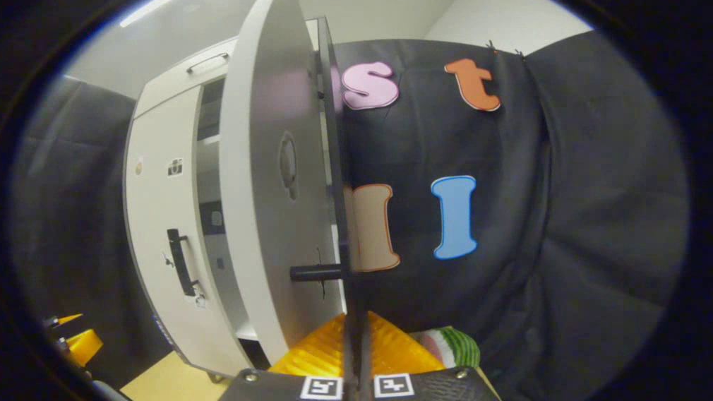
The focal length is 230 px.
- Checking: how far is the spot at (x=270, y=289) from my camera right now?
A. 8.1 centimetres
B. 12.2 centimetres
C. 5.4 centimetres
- A.
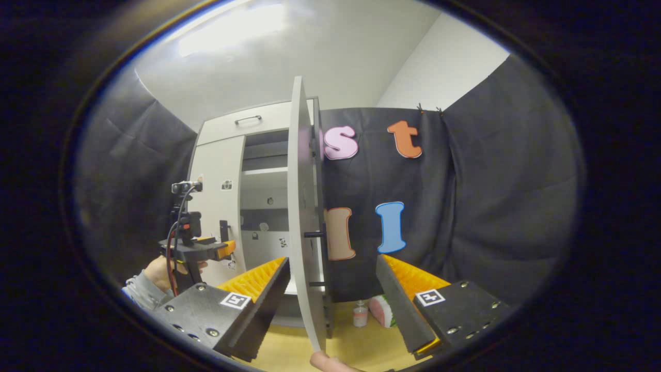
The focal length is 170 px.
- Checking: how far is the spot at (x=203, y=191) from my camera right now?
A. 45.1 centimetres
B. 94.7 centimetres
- A.
